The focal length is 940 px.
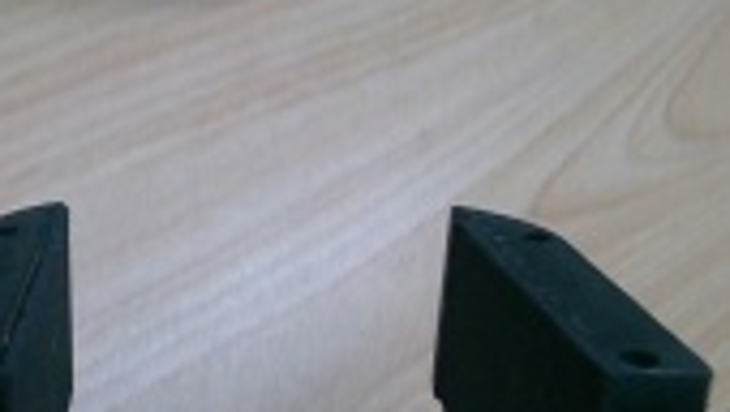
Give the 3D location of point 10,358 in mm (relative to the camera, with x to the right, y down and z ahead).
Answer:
(-28, 12, 69)

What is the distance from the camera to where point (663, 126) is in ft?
0.72

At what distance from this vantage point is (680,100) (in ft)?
0.74

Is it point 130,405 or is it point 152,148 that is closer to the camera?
point 130,405

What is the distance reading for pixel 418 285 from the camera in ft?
0.57

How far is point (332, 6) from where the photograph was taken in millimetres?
219

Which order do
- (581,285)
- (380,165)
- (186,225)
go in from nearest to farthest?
(581,285) < (186,225) < (380,165)

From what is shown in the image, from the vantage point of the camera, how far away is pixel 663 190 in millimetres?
206

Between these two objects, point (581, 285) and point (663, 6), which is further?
point (663, 6)

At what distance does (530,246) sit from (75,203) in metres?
0.10

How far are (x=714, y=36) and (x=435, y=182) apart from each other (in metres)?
0.10

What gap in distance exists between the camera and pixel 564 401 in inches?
3.24

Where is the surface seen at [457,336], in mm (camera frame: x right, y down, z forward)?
(9, 14, 103)

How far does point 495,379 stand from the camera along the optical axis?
94 mm

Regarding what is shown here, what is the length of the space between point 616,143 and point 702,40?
0.05 m

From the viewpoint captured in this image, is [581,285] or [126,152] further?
[126,152]

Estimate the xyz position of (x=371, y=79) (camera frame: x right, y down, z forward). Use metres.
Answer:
(0.001, -0.027, 0.206)

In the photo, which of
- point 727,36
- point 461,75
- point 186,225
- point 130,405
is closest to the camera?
point 130,405

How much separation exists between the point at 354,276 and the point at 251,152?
0.110 ft

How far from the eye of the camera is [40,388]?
0.08 meters

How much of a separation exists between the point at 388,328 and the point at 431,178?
0.04 m

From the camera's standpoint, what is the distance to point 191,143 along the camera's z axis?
7.13 inches
